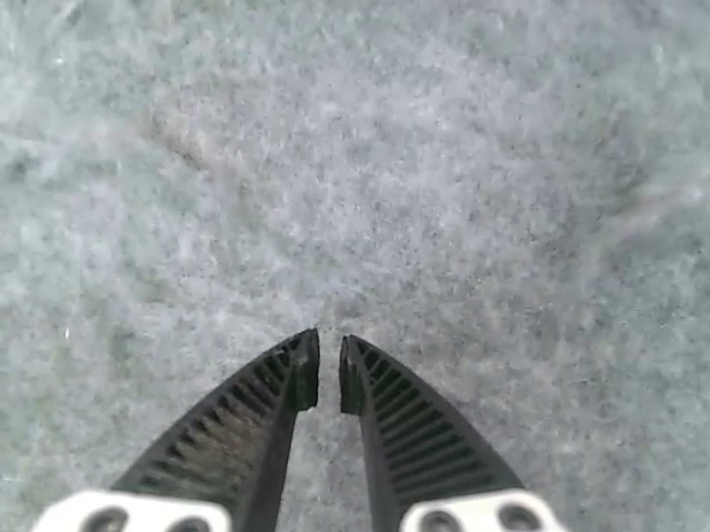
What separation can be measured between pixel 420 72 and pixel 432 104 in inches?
0.41

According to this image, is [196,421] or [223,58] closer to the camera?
[196,421]

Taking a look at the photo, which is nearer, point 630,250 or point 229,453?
point 229,453

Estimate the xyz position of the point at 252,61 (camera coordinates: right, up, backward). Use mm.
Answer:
(-30, 59, -147)

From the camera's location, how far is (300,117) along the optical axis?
0.146 m

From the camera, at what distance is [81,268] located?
137 mm

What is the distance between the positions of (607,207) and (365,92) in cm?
7.9

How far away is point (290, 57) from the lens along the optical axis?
0.485 ft

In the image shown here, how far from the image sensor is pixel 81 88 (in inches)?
5.64

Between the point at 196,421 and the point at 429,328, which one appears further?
the point at 429,328

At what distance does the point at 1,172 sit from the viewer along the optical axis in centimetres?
13.9

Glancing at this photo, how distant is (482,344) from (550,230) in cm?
3.9

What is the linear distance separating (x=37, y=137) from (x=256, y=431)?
0.352 ft

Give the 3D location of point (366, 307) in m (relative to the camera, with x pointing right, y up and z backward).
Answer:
(0.003, -0.012, -0.140)

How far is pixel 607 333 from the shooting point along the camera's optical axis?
14.3 cm

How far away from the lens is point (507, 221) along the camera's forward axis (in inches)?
5.73

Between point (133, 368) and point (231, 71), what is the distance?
0.287ft

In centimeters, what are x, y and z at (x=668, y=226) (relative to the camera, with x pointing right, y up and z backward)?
(9.3, 1.2, -14.7)

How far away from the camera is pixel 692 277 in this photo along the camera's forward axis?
0.478 feet

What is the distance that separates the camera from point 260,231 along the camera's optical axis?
141 mm

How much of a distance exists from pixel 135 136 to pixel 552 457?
0.482 ft
